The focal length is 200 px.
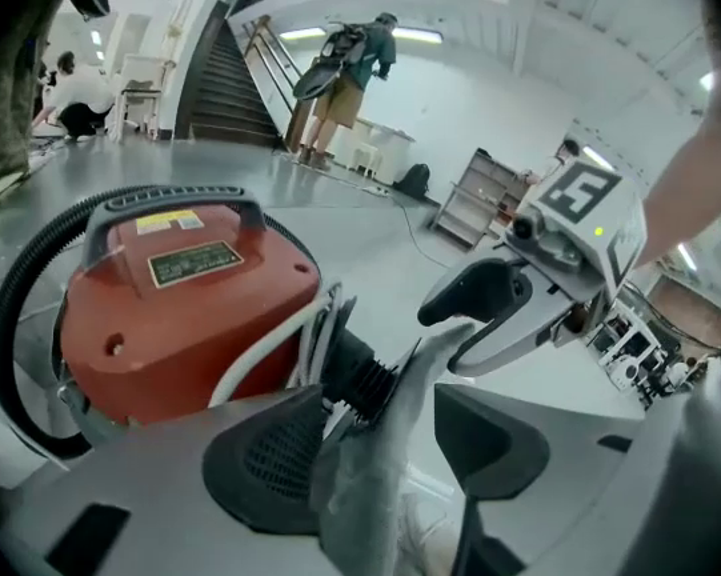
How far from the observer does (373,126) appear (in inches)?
94.24

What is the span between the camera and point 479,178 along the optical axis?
87.89 inches

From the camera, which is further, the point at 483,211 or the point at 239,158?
the point at 483,211

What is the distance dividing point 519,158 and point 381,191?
214.7 cm

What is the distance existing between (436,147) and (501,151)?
90.1cm

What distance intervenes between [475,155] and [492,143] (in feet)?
1.04

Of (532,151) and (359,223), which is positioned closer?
(359,223)

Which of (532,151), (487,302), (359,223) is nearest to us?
(487,302)

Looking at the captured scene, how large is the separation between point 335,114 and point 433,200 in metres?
1.80

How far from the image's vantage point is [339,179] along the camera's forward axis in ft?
5.05

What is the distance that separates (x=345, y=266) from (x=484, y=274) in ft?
3.00

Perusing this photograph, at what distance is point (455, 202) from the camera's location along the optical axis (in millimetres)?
2502

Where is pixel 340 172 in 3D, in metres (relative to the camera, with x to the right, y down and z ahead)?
(-0.224, -1.228, 1.978)

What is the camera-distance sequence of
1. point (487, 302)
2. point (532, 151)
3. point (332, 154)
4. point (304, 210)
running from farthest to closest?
point (332, 154) > point (532, 151) > point (304, 210) > point (487, 302)

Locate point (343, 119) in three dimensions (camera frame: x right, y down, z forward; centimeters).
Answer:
(-17.9, -153.2, 152.3)

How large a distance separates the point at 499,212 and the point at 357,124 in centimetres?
222.4

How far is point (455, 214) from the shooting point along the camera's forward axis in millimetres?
2558

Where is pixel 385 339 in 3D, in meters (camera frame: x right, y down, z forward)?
(0.097, 0.200, 0.760)

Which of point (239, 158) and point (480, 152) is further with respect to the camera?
point (480, 152)

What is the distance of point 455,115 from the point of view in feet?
6.90

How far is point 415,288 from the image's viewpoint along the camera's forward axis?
1.15 metres

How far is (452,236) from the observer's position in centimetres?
269.1

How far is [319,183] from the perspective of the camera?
1.13 m
